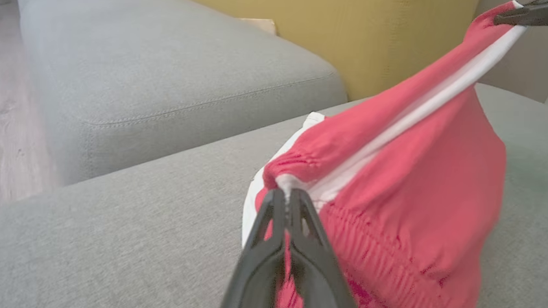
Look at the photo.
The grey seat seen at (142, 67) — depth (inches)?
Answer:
22.3 in, roughly.
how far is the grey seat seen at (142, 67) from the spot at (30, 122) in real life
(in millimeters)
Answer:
That's roughly 807 mm.
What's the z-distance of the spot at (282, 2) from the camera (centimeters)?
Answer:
Approximately 90.1 cm.
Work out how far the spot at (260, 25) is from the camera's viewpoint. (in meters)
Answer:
Maybe 0.967 m.
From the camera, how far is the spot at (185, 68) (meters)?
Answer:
Approximately 0.582 m.
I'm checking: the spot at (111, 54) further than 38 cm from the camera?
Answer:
yes
